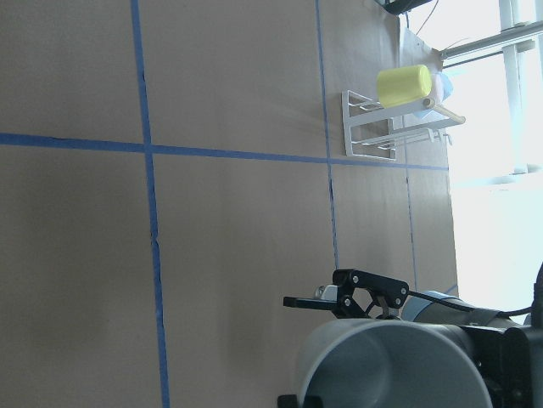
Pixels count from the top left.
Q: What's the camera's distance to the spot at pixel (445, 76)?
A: The picture puts the spot at pixel (445, 76) at a depth of 83.5 cm.
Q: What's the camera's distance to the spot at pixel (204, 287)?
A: The picture puts the spot at pixel (204, 287) at a depth of 49.9 cm.
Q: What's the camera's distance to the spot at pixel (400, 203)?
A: The picture puts the spot at pixel (400, 203) at a depth of 101.2 cm.
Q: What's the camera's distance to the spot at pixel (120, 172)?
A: The picture puts the spot at pixel (120, 172) at a depth of 41.9 cm.
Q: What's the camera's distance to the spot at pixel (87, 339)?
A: The picture puts the spot at pixel (87, 339) at a depth of 38.1 cm.
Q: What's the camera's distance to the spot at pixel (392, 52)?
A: The picture puts the spot at pixel (392, 52) at a depth of 103.5 cm.
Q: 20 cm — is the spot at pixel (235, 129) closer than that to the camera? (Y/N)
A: N
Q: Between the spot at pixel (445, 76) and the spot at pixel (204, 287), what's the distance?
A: A string stretched from the spot at pixel (445, 76) to the spot at pixel (204, 287) would measure 67.8 cm.
